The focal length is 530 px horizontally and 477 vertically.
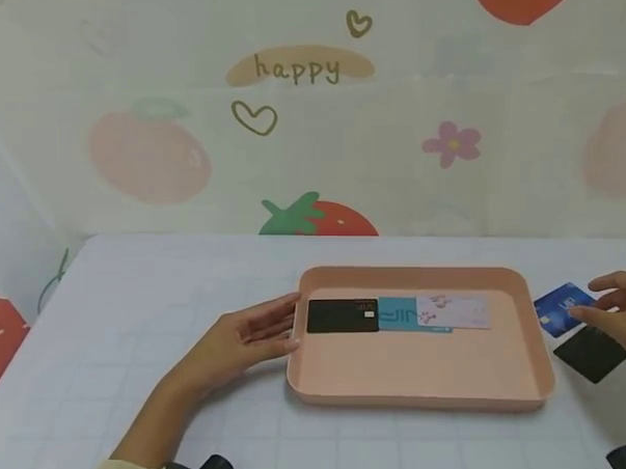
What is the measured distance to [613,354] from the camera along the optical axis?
1.926ft

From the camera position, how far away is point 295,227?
758 mm

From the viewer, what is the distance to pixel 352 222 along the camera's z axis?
2.431 ft

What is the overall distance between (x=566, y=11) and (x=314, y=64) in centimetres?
25.8

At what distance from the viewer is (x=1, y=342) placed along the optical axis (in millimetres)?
707

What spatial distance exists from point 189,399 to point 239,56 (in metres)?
0.396

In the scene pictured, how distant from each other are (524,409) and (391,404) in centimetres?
13.5

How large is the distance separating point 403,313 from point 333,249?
155 mm

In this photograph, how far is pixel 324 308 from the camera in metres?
0.672

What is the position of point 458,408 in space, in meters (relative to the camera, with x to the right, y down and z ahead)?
(0.151, 0.199, 0.560)

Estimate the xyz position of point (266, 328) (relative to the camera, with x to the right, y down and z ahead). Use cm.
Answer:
(-5.2, 11.9, 62.1)

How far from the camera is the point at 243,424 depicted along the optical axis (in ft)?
1.848

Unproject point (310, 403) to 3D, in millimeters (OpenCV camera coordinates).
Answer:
(-2, 196, 574)

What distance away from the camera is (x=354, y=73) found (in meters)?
0.568

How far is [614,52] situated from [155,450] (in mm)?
626

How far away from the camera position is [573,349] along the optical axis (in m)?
0.598

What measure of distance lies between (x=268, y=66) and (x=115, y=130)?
0.227 m

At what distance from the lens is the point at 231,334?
1.904ft
